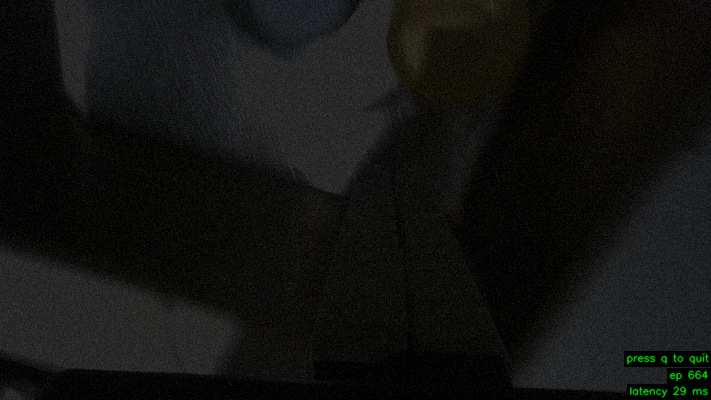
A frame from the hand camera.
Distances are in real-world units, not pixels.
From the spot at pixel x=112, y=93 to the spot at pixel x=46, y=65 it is 6.1 cm.
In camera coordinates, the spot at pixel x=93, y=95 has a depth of 35.8 cm.
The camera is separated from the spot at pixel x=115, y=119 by 36.6 cm.
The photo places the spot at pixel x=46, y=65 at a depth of 34.6 cm.
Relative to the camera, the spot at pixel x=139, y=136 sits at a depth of 37.1 cm.
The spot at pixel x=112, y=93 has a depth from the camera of 36.0 cm.
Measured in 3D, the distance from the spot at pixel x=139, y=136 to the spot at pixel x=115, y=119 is 2.8 cm.
